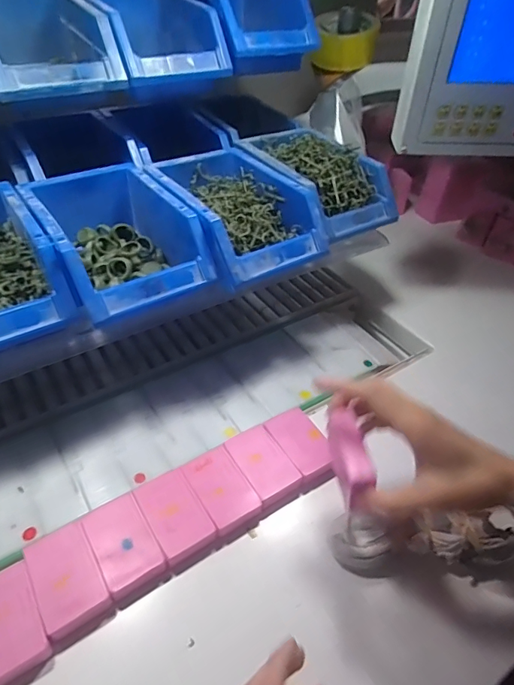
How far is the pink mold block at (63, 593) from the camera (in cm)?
34.0
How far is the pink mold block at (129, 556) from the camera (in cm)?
36.1
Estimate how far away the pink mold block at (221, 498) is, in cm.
39.9
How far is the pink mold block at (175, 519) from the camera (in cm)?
37.9
